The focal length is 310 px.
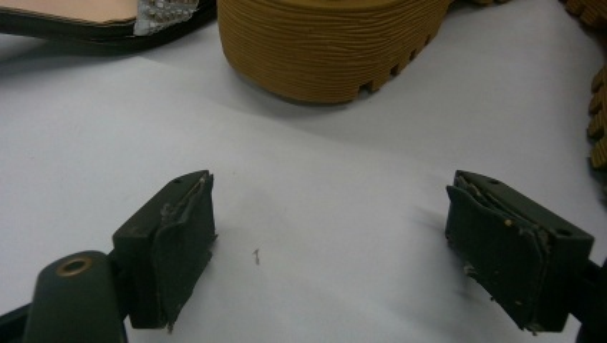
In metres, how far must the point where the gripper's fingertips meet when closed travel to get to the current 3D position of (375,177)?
0.020

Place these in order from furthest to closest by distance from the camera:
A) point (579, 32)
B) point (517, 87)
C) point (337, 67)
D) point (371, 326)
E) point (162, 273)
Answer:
point (579, 32) > point (517, 87) > point (337, 67) > point (371, 326) > point (162, 273)

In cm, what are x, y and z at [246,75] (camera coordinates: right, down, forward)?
(-2.4, -4.2, 13.6)

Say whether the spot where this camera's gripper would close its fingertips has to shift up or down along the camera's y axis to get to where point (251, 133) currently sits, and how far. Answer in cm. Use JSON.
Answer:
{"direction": "up", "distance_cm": 2.2}

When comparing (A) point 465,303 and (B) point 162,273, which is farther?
(A) point 465,303

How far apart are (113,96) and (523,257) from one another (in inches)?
6.51

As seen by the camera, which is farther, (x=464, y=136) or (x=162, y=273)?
(x=464, y=136)

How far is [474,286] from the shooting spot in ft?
0.310

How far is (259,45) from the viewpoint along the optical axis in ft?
0.391

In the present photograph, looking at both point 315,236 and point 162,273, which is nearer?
point 162,273

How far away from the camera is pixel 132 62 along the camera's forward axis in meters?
0.160

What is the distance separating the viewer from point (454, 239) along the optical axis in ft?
0.303

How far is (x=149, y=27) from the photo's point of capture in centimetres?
16.0

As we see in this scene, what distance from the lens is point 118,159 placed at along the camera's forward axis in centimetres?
12.3

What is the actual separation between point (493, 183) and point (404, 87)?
8.0 centimetres

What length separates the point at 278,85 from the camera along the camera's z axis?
0.424 feet

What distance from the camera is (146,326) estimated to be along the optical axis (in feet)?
0.207

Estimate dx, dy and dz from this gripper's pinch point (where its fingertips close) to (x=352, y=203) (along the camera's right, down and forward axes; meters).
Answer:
(0.009, 0.005, -0.001)

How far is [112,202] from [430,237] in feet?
0.369

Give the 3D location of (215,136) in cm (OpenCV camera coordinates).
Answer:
(-3.7, -1.4, 13.0)

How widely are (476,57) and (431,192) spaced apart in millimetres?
93

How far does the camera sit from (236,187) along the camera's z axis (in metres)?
0.116

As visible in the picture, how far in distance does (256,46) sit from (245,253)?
0.256 ft

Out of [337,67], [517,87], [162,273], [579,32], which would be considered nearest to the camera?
[162,273]

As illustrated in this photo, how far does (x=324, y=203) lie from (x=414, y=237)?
0.033 meters

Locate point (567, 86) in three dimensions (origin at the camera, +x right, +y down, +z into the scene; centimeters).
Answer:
(12.8, -4.1, 14.9)

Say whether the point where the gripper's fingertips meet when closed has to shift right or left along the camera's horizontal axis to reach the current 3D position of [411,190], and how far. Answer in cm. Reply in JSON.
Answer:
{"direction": "right", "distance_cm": 3.1}
